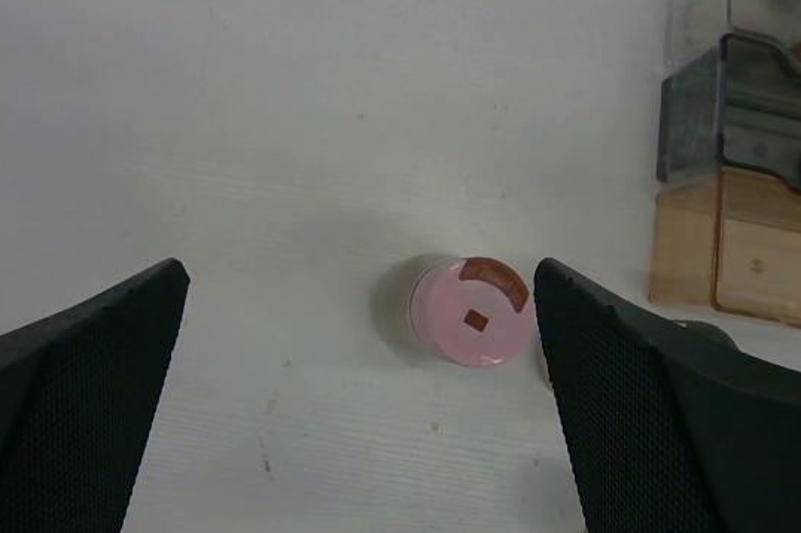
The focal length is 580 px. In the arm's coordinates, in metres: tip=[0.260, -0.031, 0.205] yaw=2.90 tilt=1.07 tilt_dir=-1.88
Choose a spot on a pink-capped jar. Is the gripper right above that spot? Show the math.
Pink-capped jar: at (469, 305)
Where the gripper would land: (321, 318)
Error right in the picture: about 0.057 m
Error up in the picture: about 0.003 m
Picture right, in the arm's axes = (cos(yaw), sin(yaw)) = (cos(2.90), sin(2.90)) = (-0.971, 0.239)
Picture up, in the arm's axes = (-sin(yaw), cos(yaw)) = (-0.239, -0.971)
Move = error right * picture right + error up * picture up = 0.057 * (-0.971, 0.239) + 0.003 * (-0.239, -0.971) = (-0.056, 0.011) m
New position = tip + move = (0.260, -0.031) + (-0.056, 0.011) = (0.204, -0.020) m
Length of the move = sqrt((-0.056)^2 + 0.011^2) = 0.057 m
Lined up (within 0.02 m)? 0.057 >= 0.02, so no
